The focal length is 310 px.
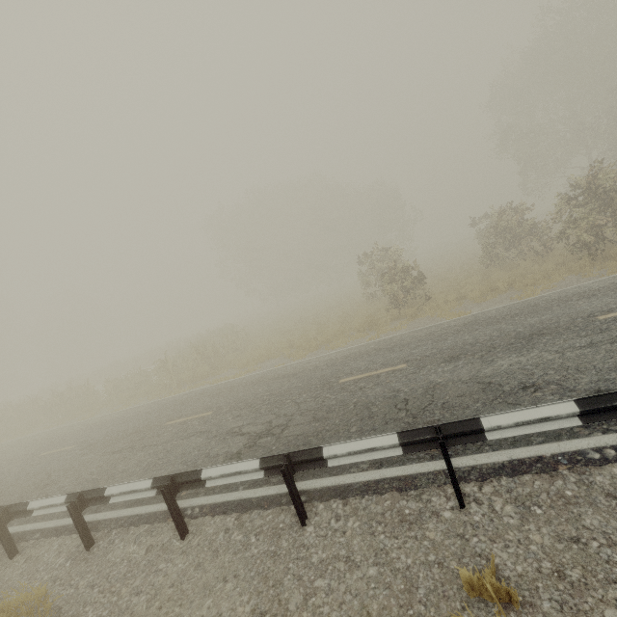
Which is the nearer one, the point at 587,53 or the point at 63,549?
the point at 63,549

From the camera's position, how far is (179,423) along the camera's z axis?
934 centimetres

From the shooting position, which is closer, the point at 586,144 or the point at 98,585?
the point at 98,585

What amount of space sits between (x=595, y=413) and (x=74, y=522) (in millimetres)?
7730

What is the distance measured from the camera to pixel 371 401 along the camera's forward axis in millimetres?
6480

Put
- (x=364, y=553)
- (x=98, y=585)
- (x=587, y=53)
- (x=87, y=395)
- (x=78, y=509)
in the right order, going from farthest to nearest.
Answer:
1. (x=587, y=53)
2. (x=87, y=395)
3. (x=78, y=509)
4. (x=98, y=585)
5. (x=364, y=553)

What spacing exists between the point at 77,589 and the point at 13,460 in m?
11.1

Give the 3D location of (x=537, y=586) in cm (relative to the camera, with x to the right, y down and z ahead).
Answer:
(197, 239, 265)

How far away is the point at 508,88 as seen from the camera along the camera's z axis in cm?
3203

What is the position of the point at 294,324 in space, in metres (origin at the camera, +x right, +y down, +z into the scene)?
(-1.05, 1.20, 23.27)

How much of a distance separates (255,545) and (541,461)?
149 inches

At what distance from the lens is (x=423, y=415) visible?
536cm

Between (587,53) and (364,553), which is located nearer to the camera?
(364,553)

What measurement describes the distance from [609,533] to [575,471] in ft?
2.50

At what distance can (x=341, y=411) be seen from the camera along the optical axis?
6.53 m

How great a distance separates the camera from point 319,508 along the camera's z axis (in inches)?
171

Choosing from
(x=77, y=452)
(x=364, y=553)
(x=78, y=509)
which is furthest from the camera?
(x=77, y=452)

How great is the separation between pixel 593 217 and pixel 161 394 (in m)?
20.4

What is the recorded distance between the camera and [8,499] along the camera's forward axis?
825cm

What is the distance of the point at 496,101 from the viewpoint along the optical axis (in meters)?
30.0

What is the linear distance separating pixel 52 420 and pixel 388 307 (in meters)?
21.6
